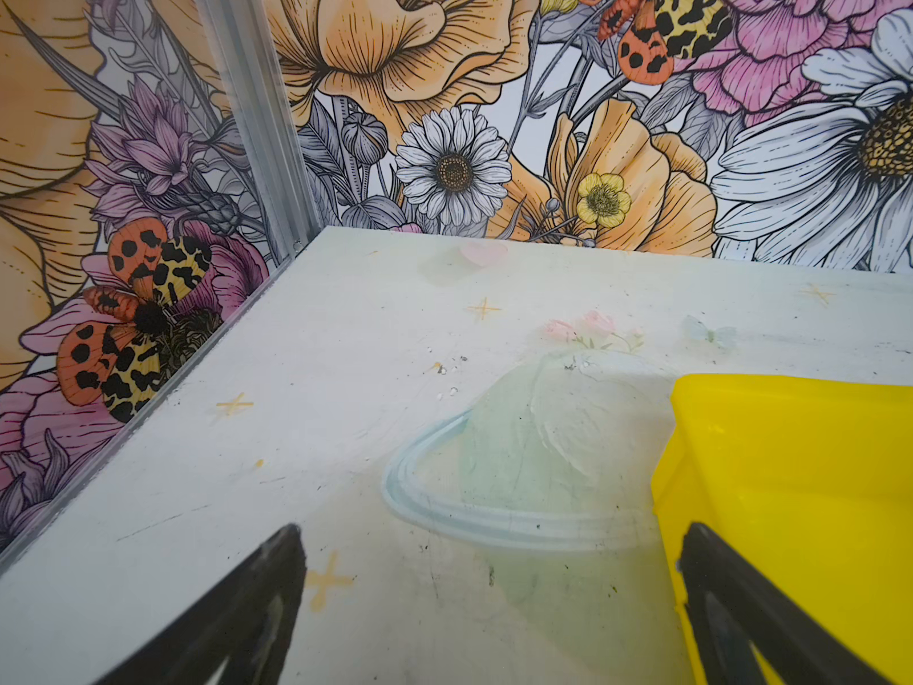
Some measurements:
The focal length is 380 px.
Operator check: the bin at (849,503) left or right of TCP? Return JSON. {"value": "right"}
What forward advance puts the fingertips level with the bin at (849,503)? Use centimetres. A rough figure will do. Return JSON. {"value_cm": 9}
